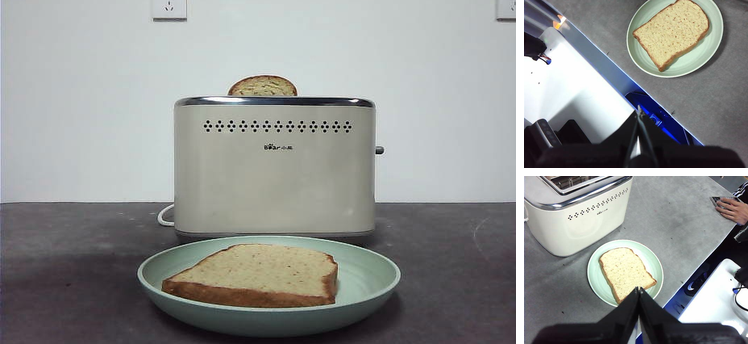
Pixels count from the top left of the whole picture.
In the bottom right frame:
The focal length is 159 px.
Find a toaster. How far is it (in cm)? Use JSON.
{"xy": [576, 217], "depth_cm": 31.9}
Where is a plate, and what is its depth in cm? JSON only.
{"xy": [655, 268], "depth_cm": 45.4}
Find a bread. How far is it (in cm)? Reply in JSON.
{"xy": [624, 272], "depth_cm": 42.2}
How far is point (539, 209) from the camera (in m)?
0.271
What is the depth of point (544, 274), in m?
0.385
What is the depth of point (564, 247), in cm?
37.1
